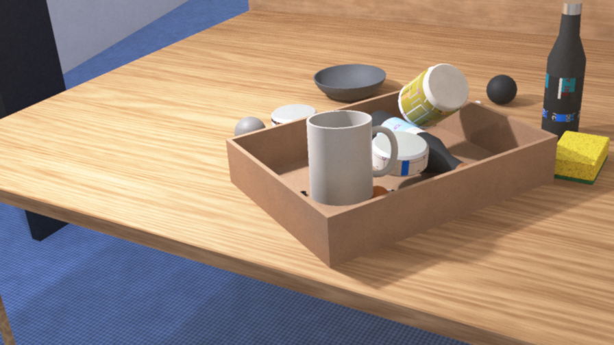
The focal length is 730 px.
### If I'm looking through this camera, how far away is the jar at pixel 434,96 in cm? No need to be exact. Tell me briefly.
111 cm or so.

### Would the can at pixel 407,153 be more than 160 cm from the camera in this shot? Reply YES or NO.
NO

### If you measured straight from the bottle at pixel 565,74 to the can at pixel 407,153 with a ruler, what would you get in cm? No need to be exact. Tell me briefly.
Around 32 cm.

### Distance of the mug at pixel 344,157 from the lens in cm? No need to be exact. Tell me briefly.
96 cm from the camera.

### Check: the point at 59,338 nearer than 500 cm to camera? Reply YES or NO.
YES

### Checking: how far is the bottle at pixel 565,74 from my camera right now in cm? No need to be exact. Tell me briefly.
Roughly 117 cm from the viewpoint.

